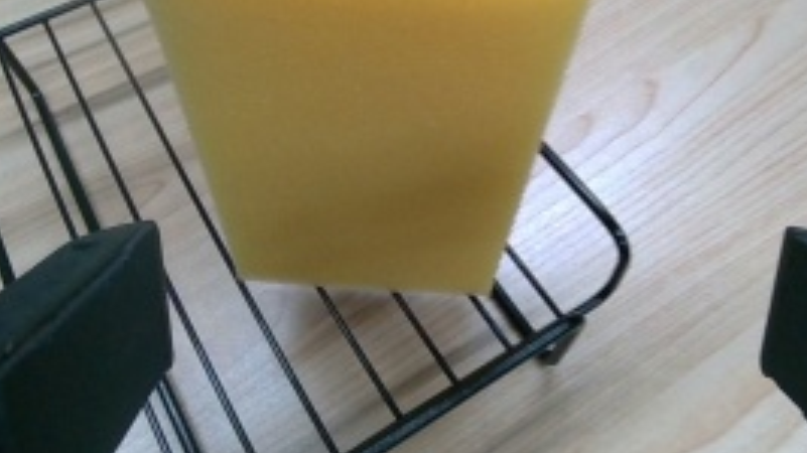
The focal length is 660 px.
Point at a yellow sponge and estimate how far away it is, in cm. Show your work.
Position in the image: (361, 58)
Edges: (173, 72), (563, 72)
Span in pixels = 563 - 173 = 390 px
Physical span ≈ 6.5 cm
Distance = focal length × physical span / span in pixels = 660 × 6.5 / 390 = 11.0 cm
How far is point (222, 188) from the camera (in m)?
0.140
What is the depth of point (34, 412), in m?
0.064
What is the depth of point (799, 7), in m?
0.284
